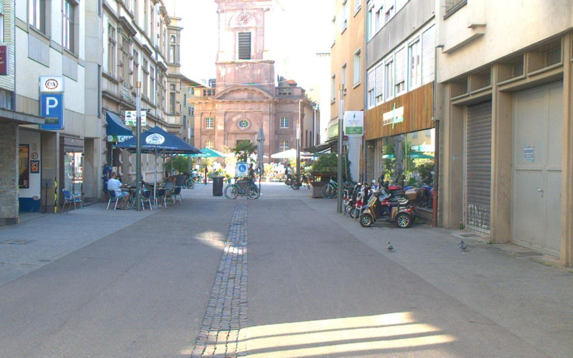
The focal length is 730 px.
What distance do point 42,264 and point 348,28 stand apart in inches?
1133

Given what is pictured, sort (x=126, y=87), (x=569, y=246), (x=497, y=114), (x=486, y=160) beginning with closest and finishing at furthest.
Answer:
(x=569, y=246), (x=497, y=114), (x=486, y=160), (x=126, y=87)

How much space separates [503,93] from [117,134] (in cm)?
1998

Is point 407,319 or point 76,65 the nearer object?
point 407,319

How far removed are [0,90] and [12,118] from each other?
6.78 ft

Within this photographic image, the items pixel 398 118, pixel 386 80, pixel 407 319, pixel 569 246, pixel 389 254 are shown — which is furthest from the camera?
pixel 386 80

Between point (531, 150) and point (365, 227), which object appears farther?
point (365, 227)

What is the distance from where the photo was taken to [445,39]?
18.6 m

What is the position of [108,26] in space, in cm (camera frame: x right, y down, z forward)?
(-792, -646, 3186)

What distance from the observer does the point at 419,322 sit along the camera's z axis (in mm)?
7707

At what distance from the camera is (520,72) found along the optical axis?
15136mm

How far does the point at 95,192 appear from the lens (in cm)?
2946

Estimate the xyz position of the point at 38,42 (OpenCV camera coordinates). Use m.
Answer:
(-7.35, -3.87, 21.16)

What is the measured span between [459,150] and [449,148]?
0.91 ft

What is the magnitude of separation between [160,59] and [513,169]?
128 ft

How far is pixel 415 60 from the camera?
74.4 ft

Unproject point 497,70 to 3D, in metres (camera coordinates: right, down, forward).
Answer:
(4.47, -2.21, 15.69)

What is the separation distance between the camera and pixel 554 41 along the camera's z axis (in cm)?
1296

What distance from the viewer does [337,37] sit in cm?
4238

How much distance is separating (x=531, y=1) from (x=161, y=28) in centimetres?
4159

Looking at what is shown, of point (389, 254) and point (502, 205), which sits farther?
point (502, 205)

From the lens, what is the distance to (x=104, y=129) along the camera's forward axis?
101ft

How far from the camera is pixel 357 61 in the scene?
35.6 metres
